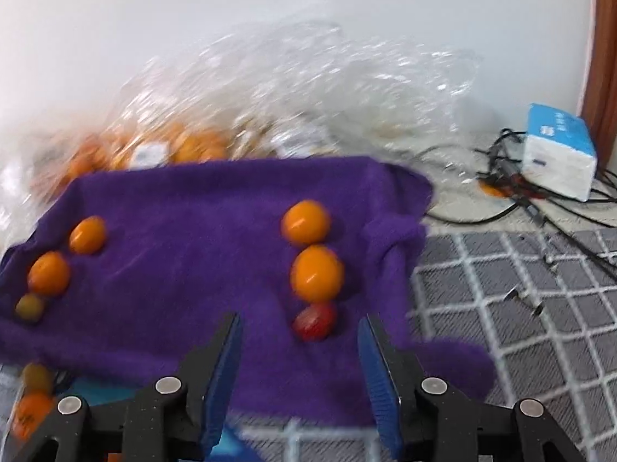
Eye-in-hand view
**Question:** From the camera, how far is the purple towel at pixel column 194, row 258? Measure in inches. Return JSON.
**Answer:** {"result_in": 10.2}

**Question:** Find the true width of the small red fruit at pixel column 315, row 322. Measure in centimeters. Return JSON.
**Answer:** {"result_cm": 2.7}

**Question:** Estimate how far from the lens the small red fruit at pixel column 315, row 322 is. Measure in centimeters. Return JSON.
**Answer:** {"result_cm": 18.9}

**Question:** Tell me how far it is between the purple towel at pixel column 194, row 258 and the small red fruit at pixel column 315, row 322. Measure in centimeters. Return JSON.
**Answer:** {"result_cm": 12.0}

